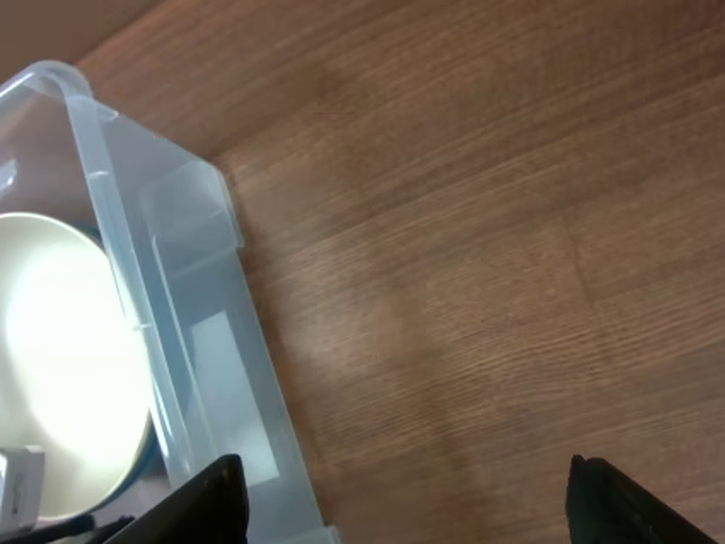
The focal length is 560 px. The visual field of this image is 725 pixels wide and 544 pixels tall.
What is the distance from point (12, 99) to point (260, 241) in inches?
6.33

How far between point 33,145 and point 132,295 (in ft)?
0.440

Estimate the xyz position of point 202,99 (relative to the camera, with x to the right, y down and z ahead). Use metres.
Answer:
(-0.119, -0.130, 0.432)

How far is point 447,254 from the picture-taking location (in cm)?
35.0

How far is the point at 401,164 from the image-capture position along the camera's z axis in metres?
0.366

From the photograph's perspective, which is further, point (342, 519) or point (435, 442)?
point (342, 519)

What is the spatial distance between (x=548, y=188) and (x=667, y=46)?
0.105 meters

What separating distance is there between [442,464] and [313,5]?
326 millimetres

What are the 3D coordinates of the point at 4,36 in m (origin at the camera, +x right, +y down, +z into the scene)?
(-0.266, -0.176, 0.444)

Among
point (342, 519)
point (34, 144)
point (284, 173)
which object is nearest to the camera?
point (34, 144)

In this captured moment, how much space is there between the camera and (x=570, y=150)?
1.062 ft

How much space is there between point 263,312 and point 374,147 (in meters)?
0.139

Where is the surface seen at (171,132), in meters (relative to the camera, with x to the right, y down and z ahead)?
(-0.144, -0.107, 0.441)

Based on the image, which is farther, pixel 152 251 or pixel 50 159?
pixel 50 159

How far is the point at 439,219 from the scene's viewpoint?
354 mm

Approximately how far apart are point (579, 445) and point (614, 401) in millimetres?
34

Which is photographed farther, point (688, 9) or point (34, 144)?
point (34, 144)

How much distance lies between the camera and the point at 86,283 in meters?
0.412

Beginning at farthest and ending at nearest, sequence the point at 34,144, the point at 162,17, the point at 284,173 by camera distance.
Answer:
the point at 162,17
the point at 284,173
the point at 34,144

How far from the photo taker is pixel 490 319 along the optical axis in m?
0.337

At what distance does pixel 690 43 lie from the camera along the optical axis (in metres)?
0.300

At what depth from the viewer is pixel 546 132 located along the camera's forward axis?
1.082ft

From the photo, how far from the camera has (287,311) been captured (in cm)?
39.3
